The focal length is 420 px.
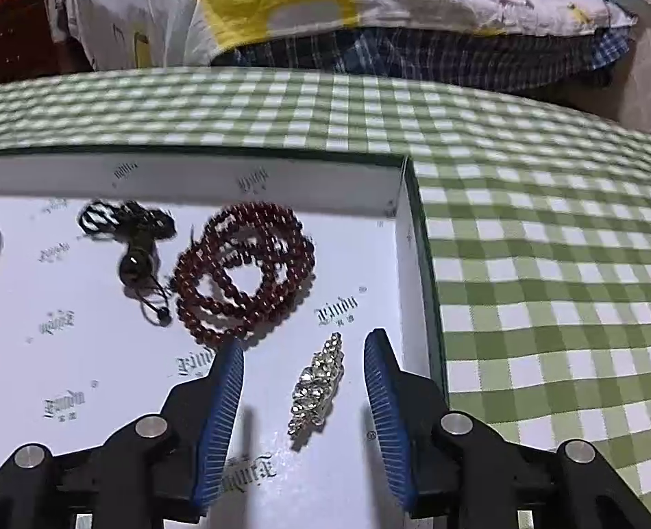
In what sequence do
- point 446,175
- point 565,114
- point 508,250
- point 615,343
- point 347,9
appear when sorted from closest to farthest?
point 615,343
point 508,250
point 446,175
point 565,114
point 347,9

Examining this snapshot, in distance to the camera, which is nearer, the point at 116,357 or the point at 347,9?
the point at 116,357

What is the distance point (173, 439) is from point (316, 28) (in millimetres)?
524

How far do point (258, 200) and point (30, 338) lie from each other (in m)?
0.135

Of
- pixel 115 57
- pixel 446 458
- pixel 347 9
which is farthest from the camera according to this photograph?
pixel 115 57

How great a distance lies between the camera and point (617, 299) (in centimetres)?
18.7

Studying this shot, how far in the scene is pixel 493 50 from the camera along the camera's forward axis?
0.700 m

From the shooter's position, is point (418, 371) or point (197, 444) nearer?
point (197, 444)

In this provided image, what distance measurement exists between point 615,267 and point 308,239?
17.9cm

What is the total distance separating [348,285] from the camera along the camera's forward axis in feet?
0.611

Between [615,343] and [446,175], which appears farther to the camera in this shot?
[446,175]

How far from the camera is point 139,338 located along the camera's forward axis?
16.1 cm

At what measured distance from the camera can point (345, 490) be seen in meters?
0.126

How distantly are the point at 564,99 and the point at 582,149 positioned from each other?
1.424 metres

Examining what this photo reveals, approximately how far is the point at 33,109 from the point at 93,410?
15.06 inches

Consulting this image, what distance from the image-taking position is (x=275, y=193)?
0.698ft

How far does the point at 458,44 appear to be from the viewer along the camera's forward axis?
637mm

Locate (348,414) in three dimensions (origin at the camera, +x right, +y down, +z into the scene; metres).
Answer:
(0.009, 0.054, 0.145)

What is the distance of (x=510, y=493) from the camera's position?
0.057 m

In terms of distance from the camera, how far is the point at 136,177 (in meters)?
0.210

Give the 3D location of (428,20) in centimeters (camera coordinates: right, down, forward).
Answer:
(16.8, -38.2, 56.9)

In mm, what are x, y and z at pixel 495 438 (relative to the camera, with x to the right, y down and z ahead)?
(32, 33, 71)

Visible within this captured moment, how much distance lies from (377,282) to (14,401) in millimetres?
169
